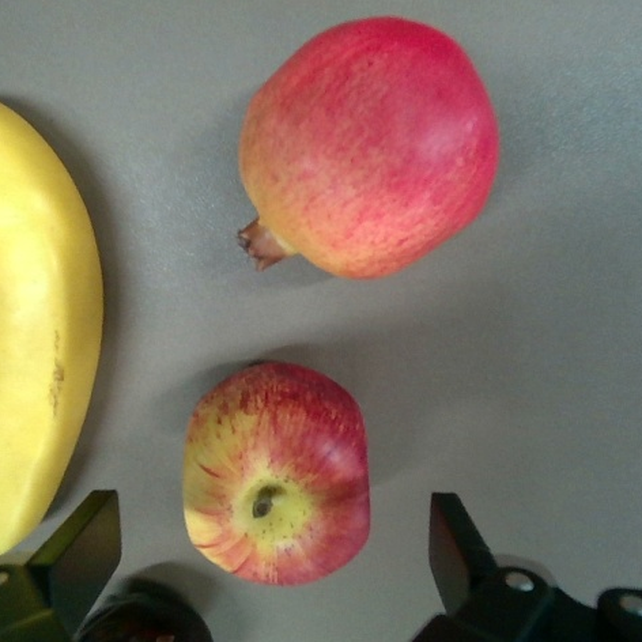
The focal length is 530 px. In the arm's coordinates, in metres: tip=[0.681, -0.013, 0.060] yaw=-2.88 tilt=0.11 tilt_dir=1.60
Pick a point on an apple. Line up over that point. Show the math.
Apple: at (275, 472)
Spot straight below the gripper: (276, 510)
Gap right in the image ≈ 0.001 m
Gap up in the image ≈ 0.014 m
Image right, in the arm's axes = (cos(yaw), sin(yaw)) = (cos(-2.88), sin(-2.88)) = (-0.966, -0.259)
Image up, in the arm's axes = (-sin(yaw), cos(yaw)) = (0.259, -0.966)
Move = gap right × image right + gap up × image up = 0.001 × (-0.966, -0.259) + 0.014 × (0.259, -0.966) = (0.003, -0.014) m
New position = tip + move = (0.681, -0.013) + (0.003, -0.014) = (0.684, -0.027) m
Length of the move = √(0.003² + (-0.014)²) = 0.014 m
Already lined up (within 0.02 m)? 0.014 < 0.02, so yes
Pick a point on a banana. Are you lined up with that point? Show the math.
Banana: at (15, 310)
Spot straight below the gripper: (276, 510)
Gap right in the image ≈ -0.089 m
Gap up in the image ≈ 0.063 m
Image right, in the arm's axes = (cos(yaw), sin(yaw)) = (cos(-2.88), sin(-2.88)) = (-0.966, -0.259)
Image up, in the arm's axes = (-sin(yaw), cos(yaw)) = (0.259, -0.966)
Move = gap right × image right + gap up × image up = -0.089 × (-0.966, -0.259) + 0.063 × (0.259, -0.966) = (0.102, -0.038) m
New position = tip + move = (0.681, -0.013) + (0.102, -0.038) = (0.783, -0.051) m
Length of the move = √(0.102² + (-0.038)²) = 0.109 m
Lined up (within 0.02 m)? 0.109 ≥ 0.02, so no
